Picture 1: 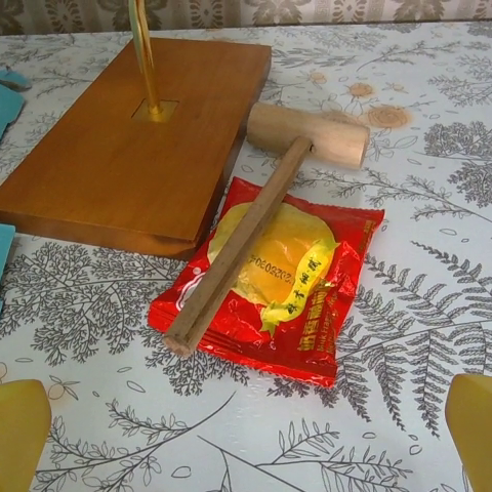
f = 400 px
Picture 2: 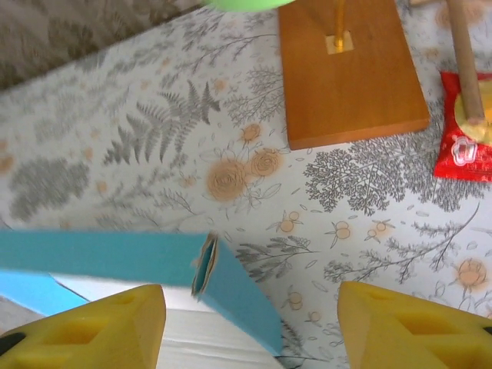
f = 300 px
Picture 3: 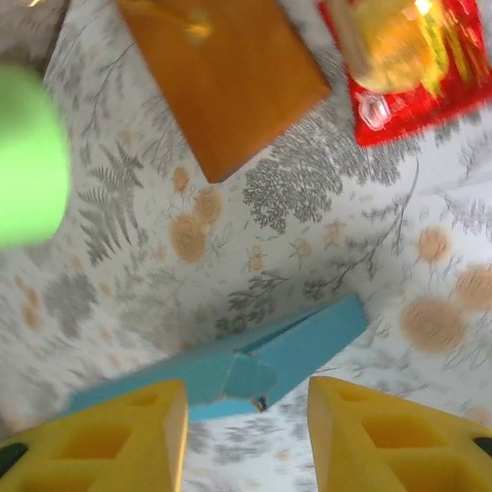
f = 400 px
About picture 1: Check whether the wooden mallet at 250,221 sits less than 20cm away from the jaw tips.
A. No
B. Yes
B

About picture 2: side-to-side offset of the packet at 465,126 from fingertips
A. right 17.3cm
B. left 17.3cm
A

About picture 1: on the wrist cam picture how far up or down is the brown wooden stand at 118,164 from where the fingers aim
Up 1.6cm.

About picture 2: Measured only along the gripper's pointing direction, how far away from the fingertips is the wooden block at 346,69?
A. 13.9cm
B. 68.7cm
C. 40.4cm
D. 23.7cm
D

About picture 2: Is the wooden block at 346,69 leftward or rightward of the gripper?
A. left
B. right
B

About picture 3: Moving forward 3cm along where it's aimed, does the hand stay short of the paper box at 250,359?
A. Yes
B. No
A

